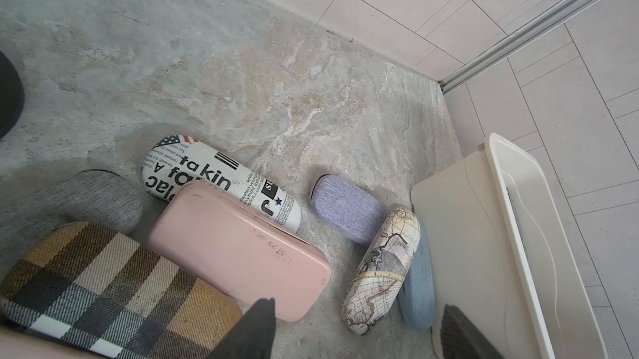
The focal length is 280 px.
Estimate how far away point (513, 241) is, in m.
0.342
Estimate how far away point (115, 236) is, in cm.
19.1
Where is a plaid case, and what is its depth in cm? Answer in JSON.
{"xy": [89, 289], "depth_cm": 17.3}
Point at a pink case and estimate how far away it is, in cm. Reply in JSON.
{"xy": [253, 260], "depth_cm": 25.5}
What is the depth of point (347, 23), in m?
0.548
